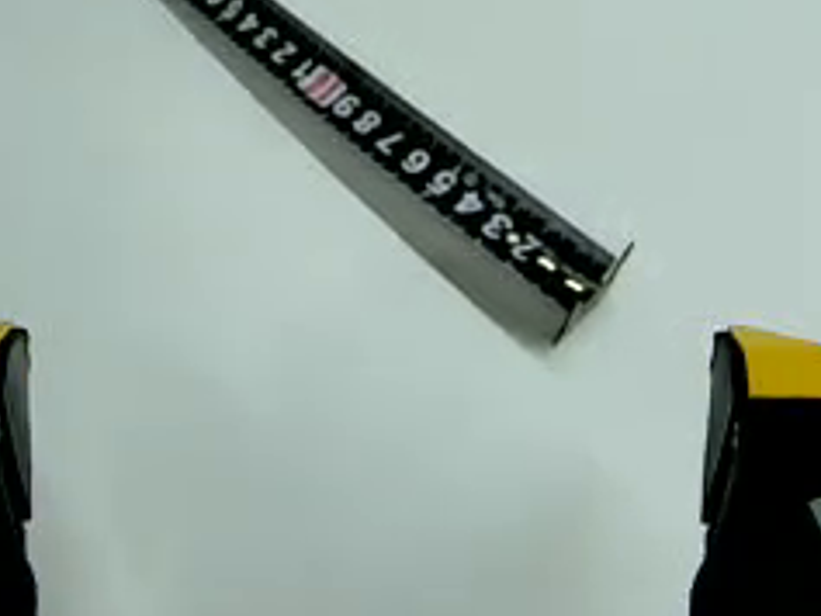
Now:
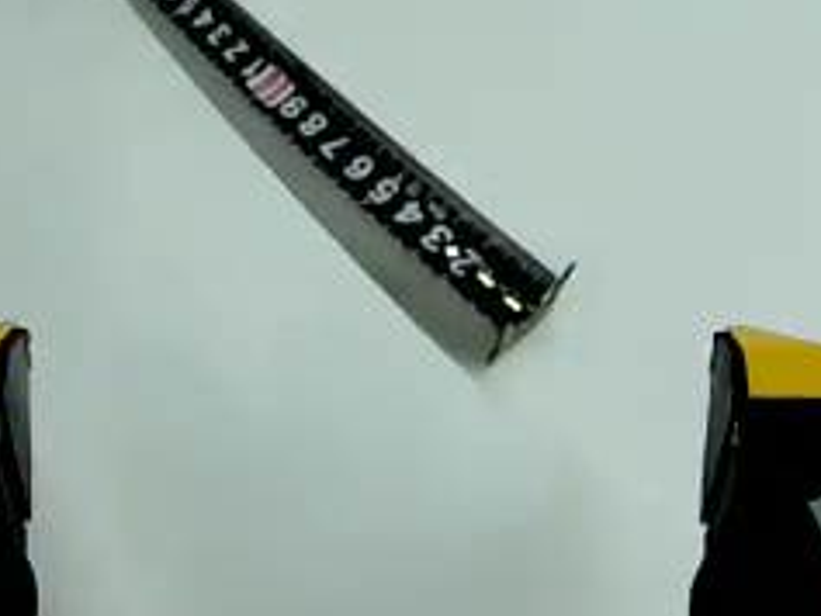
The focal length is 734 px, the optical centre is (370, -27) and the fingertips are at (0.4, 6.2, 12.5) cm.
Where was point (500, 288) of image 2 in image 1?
[562, 271]
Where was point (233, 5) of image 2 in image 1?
[279, 8]
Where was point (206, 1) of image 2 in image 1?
[250, 6]
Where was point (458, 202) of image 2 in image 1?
[516, 190]
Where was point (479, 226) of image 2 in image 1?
[537, 212]
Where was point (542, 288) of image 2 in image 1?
[602, 269]
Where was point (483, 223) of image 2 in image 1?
[540, 209]
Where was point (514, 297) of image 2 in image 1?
[576, 279]
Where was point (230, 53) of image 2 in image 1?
[278, 55]
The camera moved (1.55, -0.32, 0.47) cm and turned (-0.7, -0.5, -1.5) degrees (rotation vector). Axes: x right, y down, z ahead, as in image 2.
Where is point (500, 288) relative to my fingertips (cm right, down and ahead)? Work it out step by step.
In image 1: (562, 271)
Lens distortion: too large to triangulate
Depth by eye: about 16.0 cm
Right of the camera: about 3.1 cm
Down from the camera: about 7.4 cm
From the fingertips = (right, down, depth) - fingertips = (3.1, 7.4, 16.0) - (0.4, 6.2, 12.5) = (2.7, 1.2, 3.5) cm
Between the fingers? no
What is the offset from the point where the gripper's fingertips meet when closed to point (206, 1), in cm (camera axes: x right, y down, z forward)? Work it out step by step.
In image 1: (250, 6)
Lens distortion: small
Corrected for the turn = (250, 6) rotated by (0.7, 0.5, 1.5) degrees = (256, -6)
Shift in x = 256 - 206 = 50 px
Pixels from centre = 256 - 370 = -114 px
Depth = (focal length * move right - pixels from centre * move ahead) / shift = (734 * 1.55 - (-114) * 0.47) / 50 = (1137.7 - (-53.58)) / 50 = 1191.28 / 50 = 23.8 cm
Right of the camera = (x - centre x) * depth / focal length = (206 - 370) * 23.8 / 734 = -5.3 cm
Down from the camera = (y - centre y) * depth / focal length = (1 - (-27)) * 23.8 / 734 = 0.9 cm
From the fingertips = (right, down, depth) - fingertips = (-5.3, 0.9, 23.8) - (0.4, 6.2, 12.5) = (-5.7, -5.3, 11.3) cm
Between the fingers? no
